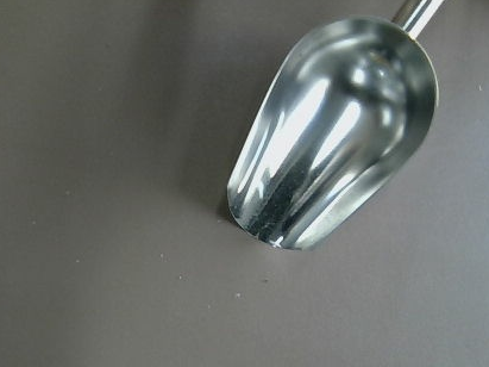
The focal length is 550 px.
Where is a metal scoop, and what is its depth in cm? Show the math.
Position in the image: (345, 114)
Opposite edges: (282, 65), (425, 132)
Size in the image = sqrt((425 - 282)^2 + (132 - 65)^2) = 158 px
Real size: about 9.7 cm
Depth = focal length * real size / size in the image = 550 * 9.7 / 158 = 33.8 cm
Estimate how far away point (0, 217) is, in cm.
34.7
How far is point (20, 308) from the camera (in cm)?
34.9
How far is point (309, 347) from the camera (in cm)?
37.0
